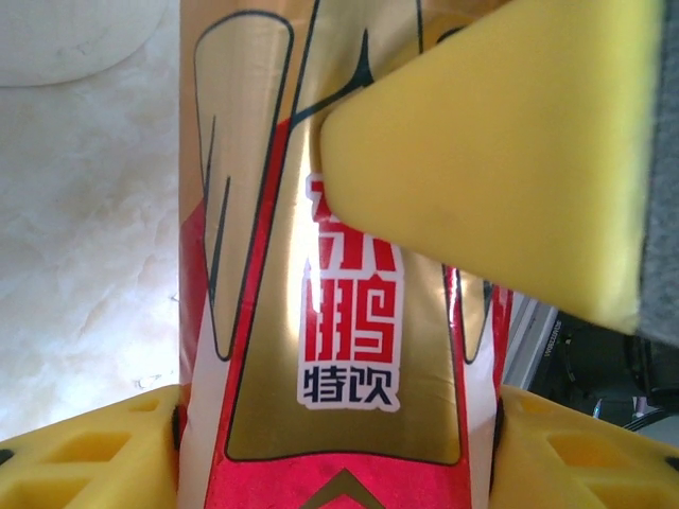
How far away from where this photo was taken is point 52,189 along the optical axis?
234mm

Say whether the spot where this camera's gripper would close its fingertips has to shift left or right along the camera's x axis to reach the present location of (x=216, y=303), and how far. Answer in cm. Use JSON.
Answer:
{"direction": "left", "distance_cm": 2.1}

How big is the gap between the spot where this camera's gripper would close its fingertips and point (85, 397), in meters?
0.183

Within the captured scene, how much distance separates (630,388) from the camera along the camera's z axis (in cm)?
33.9

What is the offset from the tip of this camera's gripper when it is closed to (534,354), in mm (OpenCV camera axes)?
(182, 54, 283)

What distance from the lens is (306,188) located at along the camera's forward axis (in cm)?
6.9

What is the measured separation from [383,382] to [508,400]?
32 millimetres

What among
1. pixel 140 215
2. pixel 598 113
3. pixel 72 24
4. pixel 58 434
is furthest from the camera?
pixel 140 215

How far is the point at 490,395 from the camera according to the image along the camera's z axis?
2.97 inches

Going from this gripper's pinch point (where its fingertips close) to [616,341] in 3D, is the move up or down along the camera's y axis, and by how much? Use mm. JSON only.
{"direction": "down", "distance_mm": 36}

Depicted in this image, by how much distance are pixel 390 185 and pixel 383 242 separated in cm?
1.6

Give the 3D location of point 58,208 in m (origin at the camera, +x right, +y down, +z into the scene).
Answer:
(-0.155, -0.028, 0.234)

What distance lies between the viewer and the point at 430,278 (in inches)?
2.79

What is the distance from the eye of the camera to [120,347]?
230 millimetres

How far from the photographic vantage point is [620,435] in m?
0.070

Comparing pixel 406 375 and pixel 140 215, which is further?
pixel 140 215

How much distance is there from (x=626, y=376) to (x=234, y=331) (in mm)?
379

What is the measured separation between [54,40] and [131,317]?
152 mm

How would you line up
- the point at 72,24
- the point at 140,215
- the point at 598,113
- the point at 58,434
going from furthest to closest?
the point at 140,215, the point at 72,24, the point at 58,434, the point at 598,113

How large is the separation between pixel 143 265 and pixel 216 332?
19.8 cm

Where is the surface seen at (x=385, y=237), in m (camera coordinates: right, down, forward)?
(0.008, -0.003, 0.059)

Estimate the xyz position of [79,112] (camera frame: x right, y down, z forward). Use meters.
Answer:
(-0.155, -0.089, 0.252)

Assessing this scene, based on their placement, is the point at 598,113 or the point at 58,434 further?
the point at 58,434

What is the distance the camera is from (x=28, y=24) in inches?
7.82

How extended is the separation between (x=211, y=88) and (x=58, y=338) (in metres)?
0.204

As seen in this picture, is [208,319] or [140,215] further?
[140,215]

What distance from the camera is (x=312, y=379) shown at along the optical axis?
0.229ft
